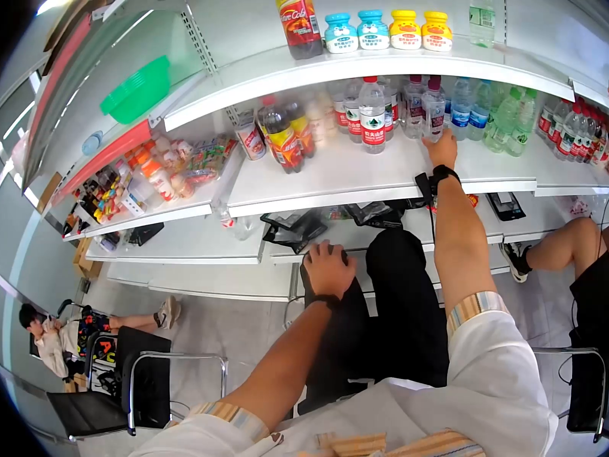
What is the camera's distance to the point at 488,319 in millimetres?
186

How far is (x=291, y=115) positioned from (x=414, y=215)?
0.574 m

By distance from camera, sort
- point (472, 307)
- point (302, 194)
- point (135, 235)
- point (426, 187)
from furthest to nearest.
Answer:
point (135, 235), point (302, 194), point (426, 187), point (472, 307)

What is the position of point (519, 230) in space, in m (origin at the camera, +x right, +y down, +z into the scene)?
(0.877, 0.012, 0.660)

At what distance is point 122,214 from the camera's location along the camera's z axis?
0.860m

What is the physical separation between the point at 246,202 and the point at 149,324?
134.8 centimetres

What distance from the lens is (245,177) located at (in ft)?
2.280

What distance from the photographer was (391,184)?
52.8 centimetres

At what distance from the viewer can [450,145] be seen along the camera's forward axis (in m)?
0.477

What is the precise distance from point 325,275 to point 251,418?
348 mm

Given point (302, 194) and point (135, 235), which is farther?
point (135, 235)

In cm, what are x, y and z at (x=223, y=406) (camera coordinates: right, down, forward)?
(-9.7, 20.1, 19.8)

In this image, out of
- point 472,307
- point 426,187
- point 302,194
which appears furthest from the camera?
point 302,194

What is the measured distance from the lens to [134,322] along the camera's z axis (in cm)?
123.4

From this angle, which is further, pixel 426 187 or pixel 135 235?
pixel 135 235

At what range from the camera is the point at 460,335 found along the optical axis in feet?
0.663

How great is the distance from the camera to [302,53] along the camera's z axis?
0.335 m

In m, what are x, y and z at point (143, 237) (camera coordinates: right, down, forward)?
(-0.999, 0.057, 1.202)

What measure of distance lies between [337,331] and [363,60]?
53.6 cm

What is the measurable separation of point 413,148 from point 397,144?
51 millimetres

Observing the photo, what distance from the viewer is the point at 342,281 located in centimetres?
48.8

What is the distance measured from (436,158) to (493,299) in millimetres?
394
